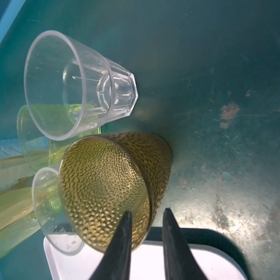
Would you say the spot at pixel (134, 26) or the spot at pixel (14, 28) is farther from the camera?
the spot at pixel (14, 28)
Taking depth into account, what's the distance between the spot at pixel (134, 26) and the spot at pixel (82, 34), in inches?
3.5 in
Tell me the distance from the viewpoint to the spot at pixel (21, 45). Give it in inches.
11.8 in
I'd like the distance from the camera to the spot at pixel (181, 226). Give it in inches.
7.7 in
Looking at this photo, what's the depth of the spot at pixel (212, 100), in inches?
5.9 in
